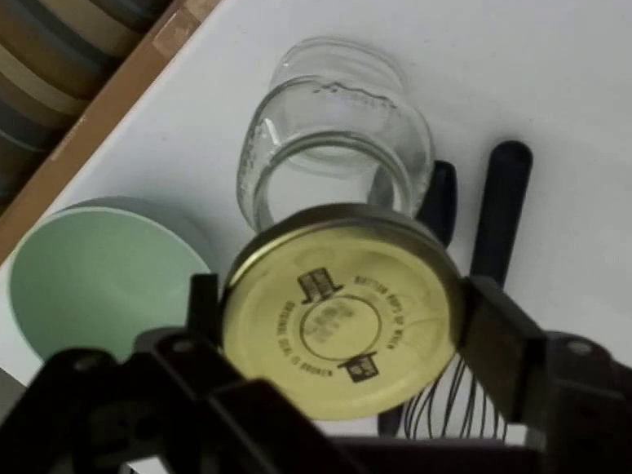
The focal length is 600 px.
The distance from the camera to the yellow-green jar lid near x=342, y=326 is 162 millimetres.
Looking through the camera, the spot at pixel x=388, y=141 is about 231 millimetres away.
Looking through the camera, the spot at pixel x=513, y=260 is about 429 millimetres away.
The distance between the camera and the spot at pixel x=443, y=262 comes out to 160 millimetres.
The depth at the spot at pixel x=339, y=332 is 163 millimetres.
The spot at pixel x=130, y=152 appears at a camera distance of 406 millimetres.
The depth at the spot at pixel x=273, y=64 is 378 millimetres.
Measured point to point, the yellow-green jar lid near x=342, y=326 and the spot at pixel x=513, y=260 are 295 millimetres apart.
